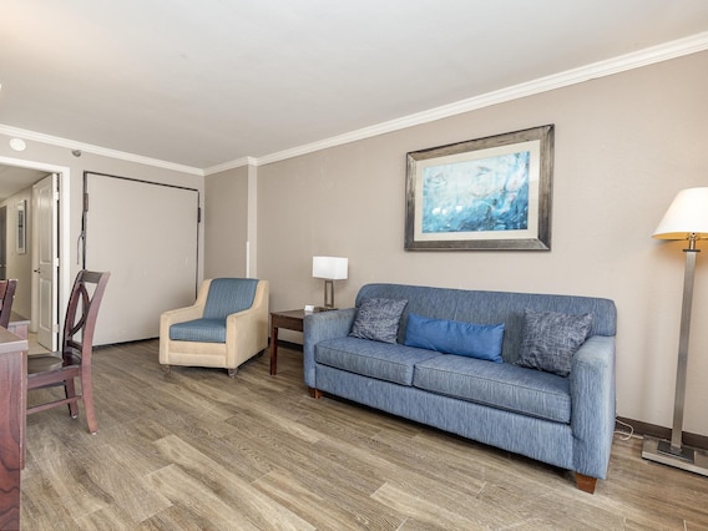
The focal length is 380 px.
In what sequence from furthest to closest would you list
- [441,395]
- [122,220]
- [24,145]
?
[122,220], [24,145], [441,395]

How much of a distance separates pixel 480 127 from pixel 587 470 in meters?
2.40

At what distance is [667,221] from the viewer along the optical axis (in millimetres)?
2101

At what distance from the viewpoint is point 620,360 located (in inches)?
99.3

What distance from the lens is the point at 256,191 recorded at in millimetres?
4805

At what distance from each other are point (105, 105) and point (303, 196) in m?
2.01

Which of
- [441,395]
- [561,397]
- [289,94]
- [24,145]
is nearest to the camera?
[561,397]

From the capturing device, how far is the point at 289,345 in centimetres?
443

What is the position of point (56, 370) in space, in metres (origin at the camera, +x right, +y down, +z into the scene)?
(-1.73, 0.61, 2.13)

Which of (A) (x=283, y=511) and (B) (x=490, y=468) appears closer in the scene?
(A) (x=283, y=511)

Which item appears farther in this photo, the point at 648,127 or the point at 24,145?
the point at 24,145

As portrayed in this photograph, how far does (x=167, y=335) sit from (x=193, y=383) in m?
0.53

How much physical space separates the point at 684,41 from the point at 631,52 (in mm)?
247

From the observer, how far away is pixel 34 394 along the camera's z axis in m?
2.89

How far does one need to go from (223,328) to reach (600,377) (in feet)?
9.41

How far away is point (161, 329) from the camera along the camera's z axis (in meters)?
3.46

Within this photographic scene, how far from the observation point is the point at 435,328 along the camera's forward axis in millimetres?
2775

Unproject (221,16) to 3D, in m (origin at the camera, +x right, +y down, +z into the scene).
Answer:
(-0.72, -1.34, 2.01)

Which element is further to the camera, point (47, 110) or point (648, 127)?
point (47, 110)

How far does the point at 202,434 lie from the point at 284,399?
0.74 m

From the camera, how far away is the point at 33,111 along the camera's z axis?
3.22 meters

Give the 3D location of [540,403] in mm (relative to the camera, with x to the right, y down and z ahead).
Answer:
(947, 703, 1975)

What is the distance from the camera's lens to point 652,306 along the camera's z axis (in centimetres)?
243
